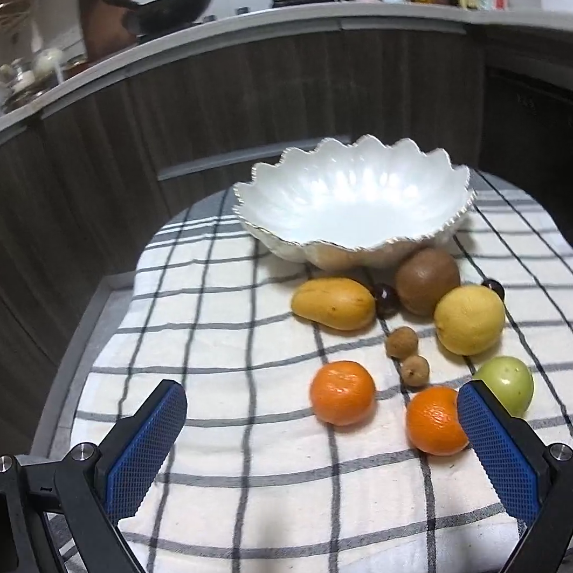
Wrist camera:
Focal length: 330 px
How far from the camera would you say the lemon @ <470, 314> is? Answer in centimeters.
22.5 cm

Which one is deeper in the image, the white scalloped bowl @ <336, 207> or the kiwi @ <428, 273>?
the white scalloped bowl

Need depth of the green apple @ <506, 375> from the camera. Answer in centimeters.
18.5 cm

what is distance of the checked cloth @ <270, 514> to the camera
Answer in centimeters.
17.3 cm

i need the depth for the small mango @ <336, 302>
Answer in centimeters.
27.2 cm

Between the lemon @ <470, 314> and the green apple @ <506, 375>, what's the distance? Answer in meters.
0.056 m

